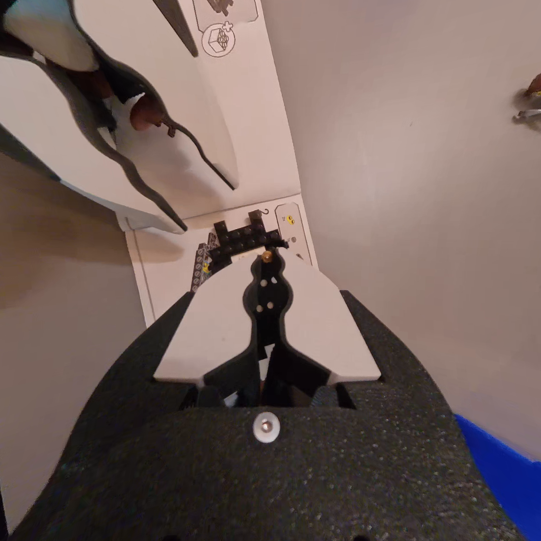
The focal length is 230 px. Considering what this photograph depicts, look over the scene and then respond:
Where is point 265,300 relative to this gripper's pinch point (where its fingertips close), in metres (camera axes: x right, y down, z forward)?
(-0.002, 0.031, 0.016)

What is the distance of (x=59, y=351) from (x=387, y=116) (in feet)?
0.951

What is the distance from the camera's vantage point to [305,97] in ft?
0.537

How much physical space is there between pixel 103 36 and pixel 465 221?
0.729 ft

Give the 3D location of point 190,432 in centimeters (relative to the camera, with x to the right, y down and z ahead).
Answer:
(-1.7, 3.5, 4.9)

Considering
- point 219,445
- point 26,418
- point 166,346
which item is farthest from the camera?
point 26,418

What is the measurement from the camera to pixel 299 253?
163 millimetres

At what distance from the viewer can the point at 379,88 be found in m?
0.163

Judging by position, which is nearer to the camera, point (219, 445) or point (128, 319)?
point (219, 445)

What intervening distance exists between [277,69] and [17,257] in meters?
0.230

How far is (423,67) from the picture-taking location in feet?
0.536

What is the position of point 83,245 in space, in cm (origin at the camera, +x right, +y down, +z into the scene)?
(-13.4, -1.8, 16.3)

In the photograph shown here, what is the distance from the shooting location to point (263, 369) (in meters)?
0.162

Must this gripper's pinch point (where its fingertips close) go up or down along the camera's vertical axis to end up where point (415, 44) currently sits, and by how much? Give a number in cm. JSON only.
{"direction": "up", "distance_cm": 15.3}

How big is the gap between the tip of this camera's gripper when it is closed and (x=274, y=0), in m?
0.186

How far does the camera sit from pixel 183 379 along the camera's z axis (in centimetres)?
6.3

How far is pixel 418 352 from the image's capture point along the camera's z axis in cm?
16.3

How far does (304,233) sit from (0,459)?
0.883 feet

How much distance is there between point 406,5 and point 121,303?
0.296 metres

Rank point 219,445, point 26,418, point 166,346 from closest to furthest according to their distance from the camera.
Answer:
point 219,445
point 166,346
point 26,418

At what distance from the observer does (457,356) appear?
0.533 feet

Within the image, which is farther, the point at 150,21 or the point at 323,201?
the point at 323,201

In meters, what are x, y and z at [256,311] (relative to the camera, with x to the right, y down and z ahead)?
(-0.010, 0.029, 0.160)

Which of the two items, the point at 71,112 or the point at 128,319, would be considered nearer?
the point at 71,112

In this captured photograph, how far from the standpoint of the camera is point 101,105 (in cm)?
12.7

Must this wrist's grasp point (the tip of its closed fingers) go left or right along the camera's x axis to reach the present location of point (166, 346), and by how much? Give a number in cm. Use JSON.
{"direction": "left", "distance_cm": 3.2}

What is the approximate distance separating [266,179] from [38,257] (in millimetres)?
172
